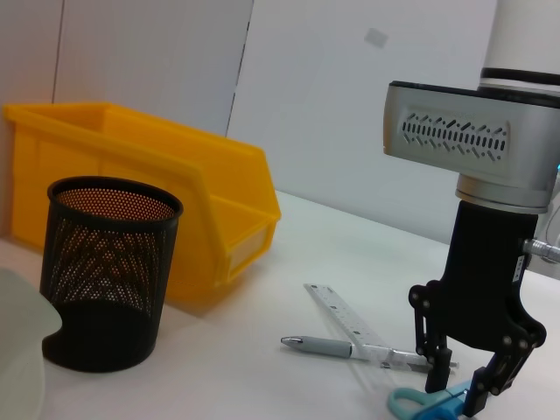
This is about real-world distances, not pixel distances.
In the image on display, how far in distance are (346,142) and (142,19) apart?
371mm

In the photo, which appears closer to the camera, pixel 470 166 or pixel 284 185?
pixel 470 166

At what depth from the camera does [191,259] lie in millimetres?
421

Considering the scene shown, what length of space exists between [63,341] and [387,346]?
24.8 cm

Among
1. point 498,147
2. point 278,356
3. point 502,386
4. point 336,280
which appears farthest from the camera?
point 336,280

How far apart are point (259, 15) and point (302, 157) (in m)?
0.227

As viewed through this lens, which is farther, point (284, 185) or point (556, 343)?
point (284, 185)

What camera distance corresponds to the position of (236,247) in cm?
43.3

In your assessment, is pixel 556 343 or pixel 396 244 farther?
pixel 396 244

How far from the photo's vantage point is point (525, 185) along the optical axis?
0.290 m

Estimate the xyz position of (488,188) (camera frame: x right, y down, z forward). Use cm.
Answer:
(12.0, -1.3, 30.0)

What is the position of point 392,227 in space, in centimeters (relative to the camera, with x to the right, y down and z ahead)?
(18.3, 2.3, 82.1)

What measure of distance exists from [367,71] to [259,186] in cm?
36.0

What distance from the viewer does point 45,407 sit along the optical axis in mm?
300

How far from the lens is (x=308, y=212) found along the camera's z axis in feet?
2.617

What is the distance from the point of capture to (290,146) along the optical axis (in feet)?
2.806

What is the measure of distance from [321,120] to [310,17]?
0.153 m

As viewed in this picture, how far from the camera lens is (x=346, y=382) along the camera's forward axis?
1.283ft

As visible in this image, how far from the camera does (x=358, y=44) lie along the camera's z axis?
79.0 cm

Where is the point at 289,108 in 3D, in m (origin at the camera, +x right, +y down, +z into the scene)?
(0.024, -0.163, 0.841)

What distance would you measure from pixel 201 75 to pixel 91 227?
1.567 ft

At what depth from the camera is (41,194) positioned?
45.9 cm

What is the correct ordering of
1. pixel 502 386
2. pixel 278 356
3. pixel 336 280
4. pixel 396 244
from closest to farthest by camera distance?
pixel 502 386
pixel 278 356
pixel 336 280
pixel 396 244
